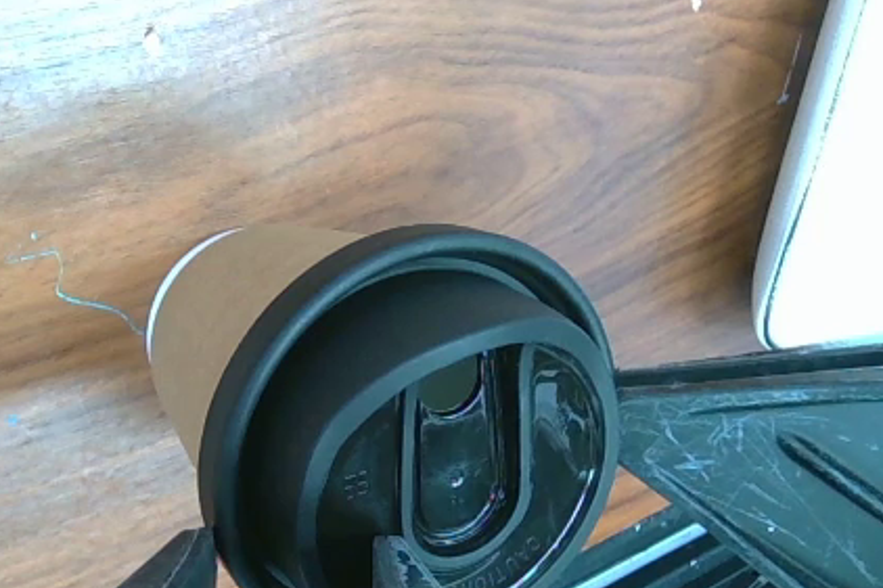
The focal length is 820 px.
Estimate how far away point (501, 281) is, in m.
0.151
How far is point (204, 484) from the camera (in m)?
0.148
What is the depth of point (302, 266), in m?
0.150
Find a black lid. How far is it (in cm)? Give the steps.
Pixel: (421, 390)
Endpoints: (201, 465), (614, 398)
Apparent size = sqrt((614 - 201)^2 + (465 - 398)^2) = 418 px
Actual size: about 7.8 cm
Depth = focal length * actual size / apparent size = 820 * 7.8 / 418 = 15.3 cm
